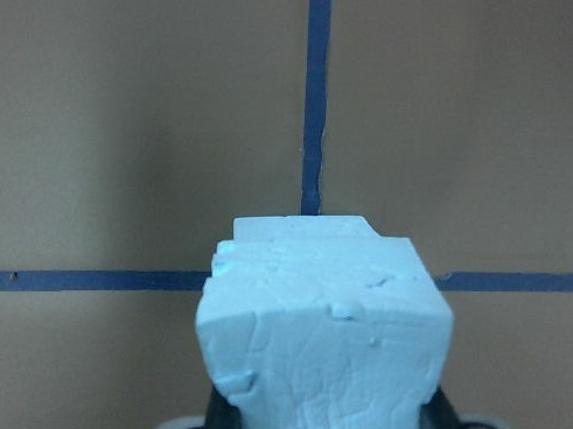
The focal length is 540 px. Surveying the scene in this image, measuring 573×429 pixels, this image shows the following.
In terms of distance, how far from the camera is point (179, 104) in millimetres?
242

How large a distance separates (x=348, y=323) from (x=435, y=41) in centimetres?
16.4

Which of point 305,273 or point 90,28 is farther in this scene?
point 90,28

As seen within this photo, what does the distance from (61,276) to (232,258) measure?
13.5 centimetres

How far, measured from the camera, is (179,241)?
0.26 metres

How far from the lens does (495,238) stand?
264 millimetres

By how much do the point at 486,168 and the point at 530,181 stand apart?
2.3cm

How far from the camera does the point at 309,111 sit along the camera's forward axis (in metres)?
0.25

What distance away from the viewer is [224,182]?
25.1cm

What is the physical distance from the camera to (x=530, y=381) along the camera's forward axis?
0.28 m

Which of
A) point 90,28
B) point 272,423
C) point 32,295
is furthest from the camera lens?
point 32,295

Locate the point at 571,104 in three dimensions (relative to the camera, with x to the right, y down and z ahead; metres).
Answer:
(0.133, -0.052, 0.253)

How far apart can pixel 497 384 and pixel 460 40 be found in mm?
172

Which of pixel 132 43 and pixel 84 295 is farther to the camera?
pixel 84 295

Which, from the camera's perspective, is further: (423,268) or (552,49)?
(552,49)

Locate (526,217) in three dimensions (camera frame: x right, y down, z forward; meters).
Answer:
(0.116, 0.001, 0.263)

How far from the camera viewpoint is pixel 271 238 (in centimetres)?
21.9

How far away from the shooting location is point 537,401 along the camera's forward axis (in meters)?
0.28

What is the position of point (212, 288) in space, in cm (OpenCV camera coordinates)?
(-1.9, 1.9, 14.0)

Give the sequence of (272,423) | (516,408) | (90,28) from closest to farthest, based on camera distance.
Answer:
(272,423) → (90,28) → (516,408)

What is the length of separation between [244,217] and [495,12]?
147 mm

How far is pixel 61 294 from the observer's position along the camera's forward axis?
25.7cm

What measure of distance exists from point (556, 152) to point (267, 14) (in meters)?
0.15
